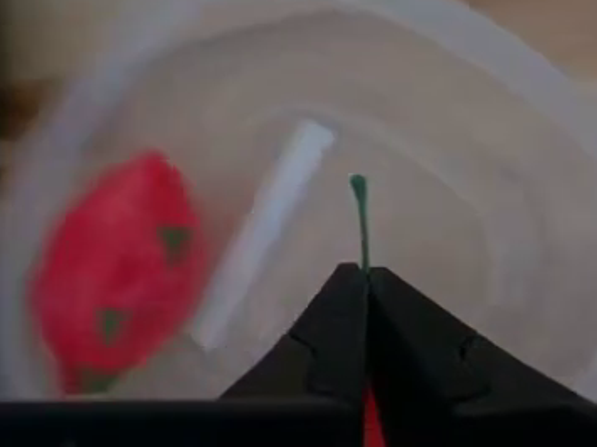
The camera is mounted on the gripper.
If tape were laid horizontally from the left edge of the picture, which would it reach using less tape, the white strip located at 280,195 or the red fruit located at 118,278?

The red fruit

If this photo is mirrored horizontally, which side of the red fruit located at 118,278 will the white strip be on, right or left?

Left

